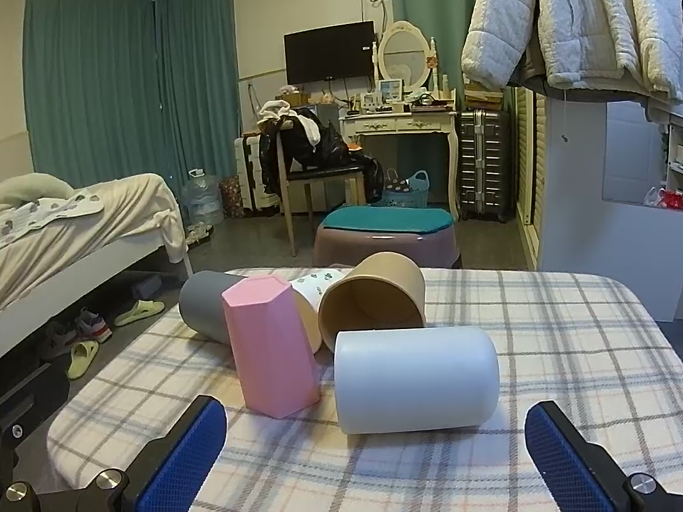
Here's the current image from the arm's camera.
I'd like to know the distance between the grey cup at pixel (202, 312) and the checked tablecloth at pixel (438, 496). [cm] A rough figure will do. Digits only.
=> 27
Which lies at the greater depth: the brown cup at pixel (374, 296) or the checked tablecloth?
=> brown cup
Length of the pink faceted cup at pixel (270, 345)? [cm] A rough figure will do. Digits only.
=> 11
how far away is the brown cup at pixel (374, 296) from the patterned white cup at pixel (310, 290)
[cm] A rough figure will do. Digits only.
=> 6
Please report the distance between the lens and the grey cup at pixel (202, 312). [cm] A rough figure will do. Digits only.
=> 34
